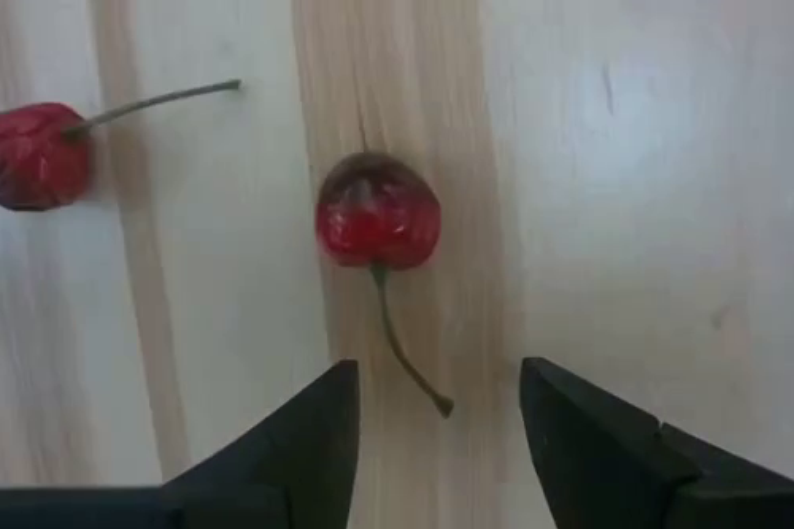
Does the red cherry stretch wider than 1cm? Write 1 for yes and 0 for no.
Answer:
1
